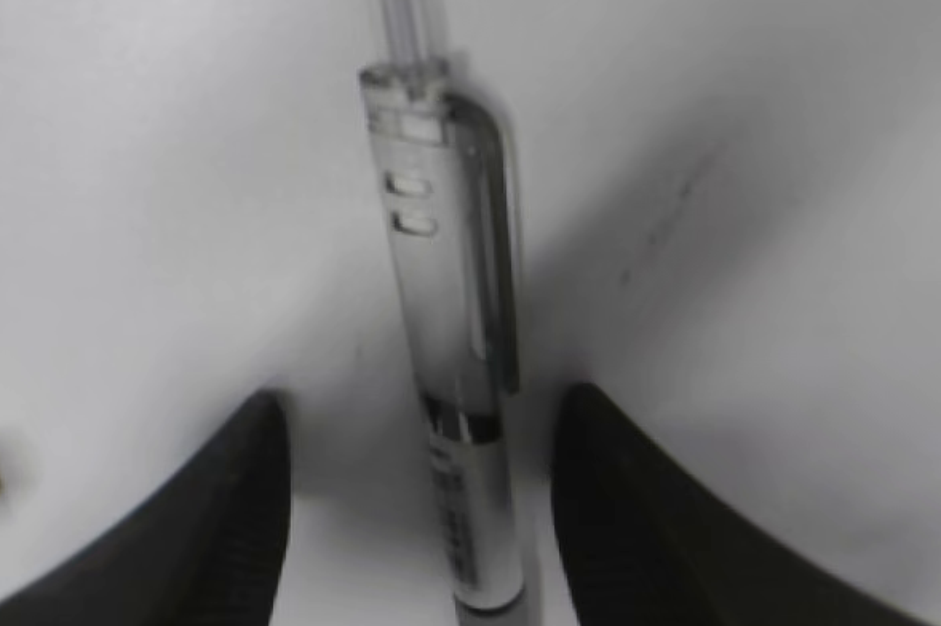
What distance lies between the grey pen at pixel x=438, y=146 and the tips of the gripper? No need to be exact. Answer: Approx. 0.05m
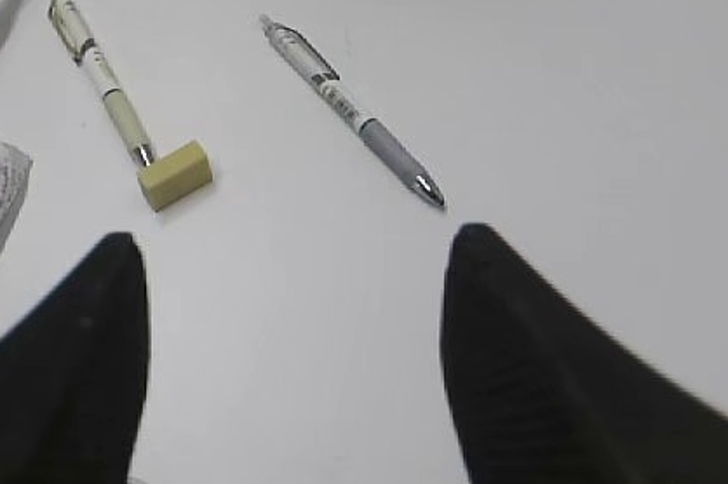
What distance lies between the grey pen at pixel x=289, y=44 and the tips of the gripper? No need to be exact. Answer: Approx. 0.33m
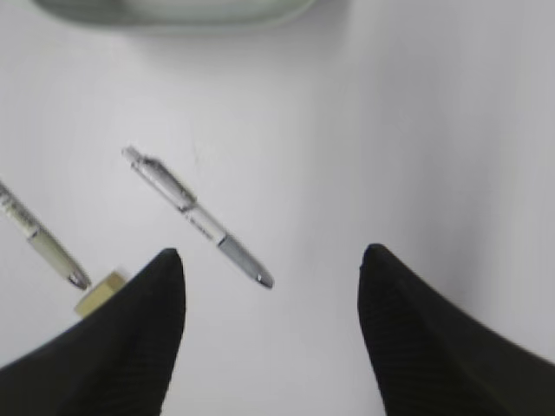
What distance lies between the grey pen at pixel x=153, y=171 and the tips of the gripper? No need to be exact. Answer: Approx. 0.19m
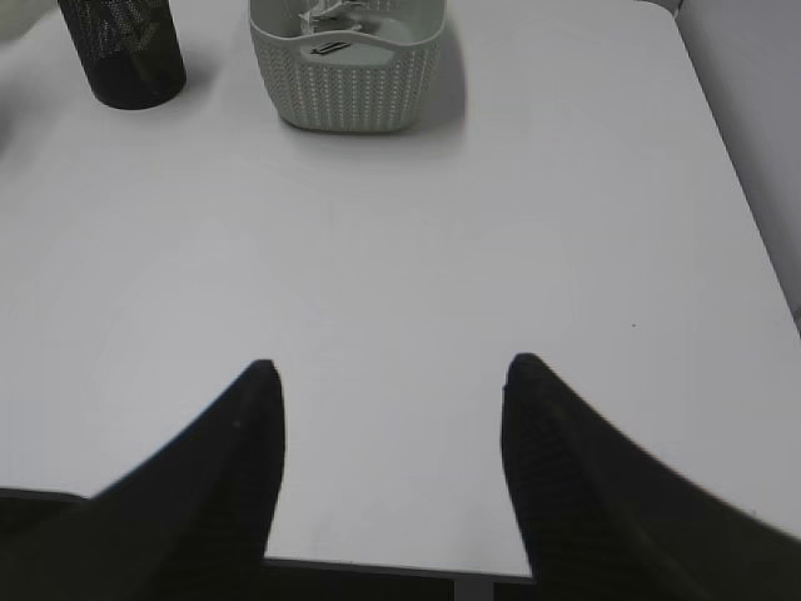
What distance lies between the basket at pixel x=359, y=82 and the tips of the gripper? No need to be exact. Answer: Approx. 0.37m
